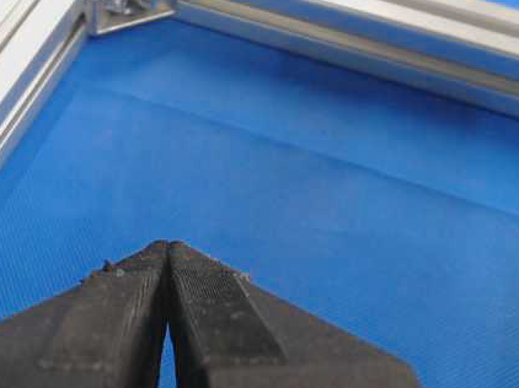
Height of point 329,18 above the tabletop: 23 mm.
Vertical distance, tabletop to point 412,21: 32 mm.
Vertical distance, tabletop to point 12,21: 23 mm.
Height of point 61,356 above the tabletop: 152 mm.
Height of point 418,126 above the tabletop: 0 mm.
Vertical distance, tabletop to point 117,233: 0 mm.
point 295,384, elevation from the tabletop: 157 mm.
